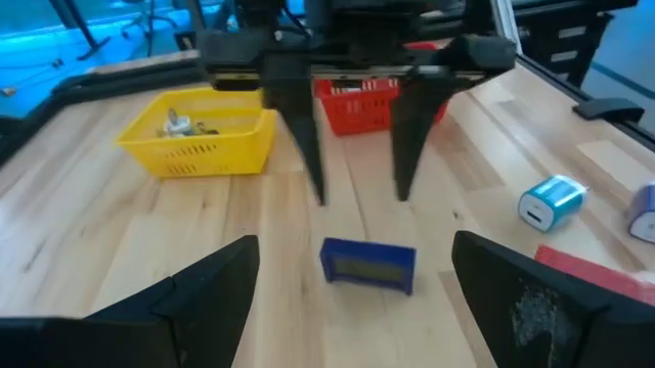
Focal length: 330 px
[request] Estimate, in the real 3D scene, the distance from point (x=134, y=50) to point (x=334, y=102). Say it as you would aloud.
[reply] Three hundred eighty-eight centimetres.
[request] I want to know how far point (x=34, y=56) is from the camera. Say it as you would aloud.
[reply] Three hundred sixty-nine centimetres.
[request] What's the distance to point (x=124, y=39) from the camera position? Say it as you would aloud.
[reply] Three hundred seventy-six centimetres.
[request] Compute the depth of point (x=438, y=281) in camera coordinates. Say it as you would aloud.
[reply] Twenty-three centimetres.
